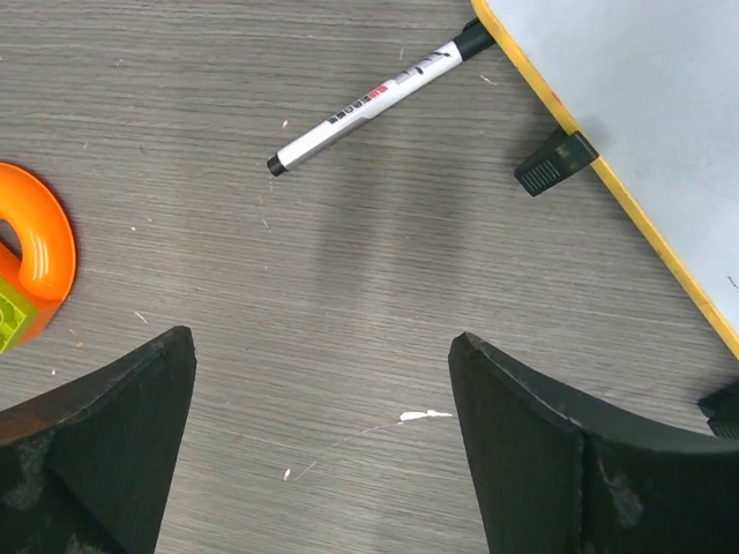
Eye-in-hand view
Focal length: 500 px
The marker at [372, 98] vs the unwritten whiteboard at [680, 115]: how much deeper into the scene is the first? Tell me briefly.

About 5.0 cm further away.

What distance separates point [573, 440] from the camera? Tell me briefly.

7.8 cm from the camera.

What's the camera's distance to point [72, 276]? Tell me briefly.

The depth is 27.3 cm.

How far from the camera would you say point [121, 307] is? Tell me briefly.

27.7 cm.

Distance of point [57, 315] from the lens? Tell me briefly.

28.5 cm, roughly.

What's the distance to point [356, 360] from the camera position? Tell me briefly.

It's about 26.5 cm away.

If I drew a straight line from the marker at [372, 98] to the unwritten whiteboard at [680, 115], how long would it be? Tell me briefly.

It comes to 11.7 cm.

